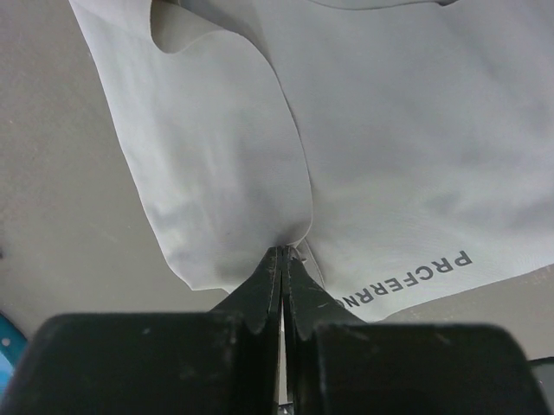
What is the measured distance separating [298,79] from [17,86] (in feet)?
0.50

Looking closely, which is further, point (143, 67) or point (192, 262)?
point (192, 262)

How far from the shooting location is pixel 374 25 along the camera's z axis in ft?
0.36

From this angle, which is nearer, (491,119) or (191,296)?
(491,119)

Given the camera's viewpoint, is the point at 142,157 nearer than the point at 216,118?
No

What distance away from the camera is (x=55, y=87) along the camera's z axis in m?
0.17

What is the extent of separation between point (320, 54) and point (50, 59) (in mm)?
131

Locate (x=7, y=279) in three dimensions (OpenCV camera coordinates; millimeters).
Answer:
(-246, 64, 300)

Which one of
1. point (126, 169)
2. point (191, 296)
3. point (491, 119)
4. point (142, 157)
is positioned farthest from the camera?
point (191, 296)

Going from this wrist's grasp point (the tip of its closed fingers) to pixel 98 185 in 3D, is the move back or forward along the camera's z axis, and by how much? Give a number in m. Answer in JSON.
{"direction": "forward", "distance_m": 0.045}

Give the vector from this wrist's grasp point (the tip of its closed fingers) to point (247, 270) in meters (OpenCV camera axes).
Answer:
(-0.017, 0.011, 0.014)

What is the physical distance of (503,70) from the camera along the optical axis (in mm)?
103

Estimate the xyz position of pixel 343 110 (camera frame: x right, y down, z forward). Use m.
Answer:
(0.023, -0.037, 0.126)

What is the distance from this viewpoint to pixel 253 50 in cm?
12.0

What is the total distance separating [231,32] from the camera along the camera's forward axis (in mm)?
117

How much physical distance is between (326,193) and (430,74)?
60 millimetres

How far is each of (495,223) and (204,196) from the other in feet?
0.39

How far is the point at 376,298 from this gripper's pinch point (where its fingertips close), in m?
0.06

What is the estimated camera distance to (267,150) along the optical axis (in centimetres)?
13.7

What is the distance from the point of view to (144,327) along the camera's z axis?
3.4 cm

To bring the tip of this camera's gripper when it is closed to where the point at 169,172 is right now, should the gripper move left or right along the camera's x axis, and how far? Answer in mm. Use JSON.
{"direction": "left", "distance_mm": 52}

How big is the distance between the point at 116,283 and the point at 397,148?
8.40 inches

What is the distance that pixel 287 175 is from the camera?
0.14m

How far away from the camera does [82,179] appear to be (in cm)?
19.6

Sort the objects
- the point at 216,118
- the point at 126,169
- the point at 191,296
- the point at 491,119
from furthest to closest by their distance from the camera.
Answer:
the point at 191,296
the point at 126,169
the point at 216,118
the point at 491,119

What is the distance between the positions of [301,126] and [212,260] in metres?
0.08

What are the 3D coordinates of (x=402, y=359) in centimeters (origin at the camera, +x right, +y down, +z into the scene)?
(1.1, 1.4, 3.1)
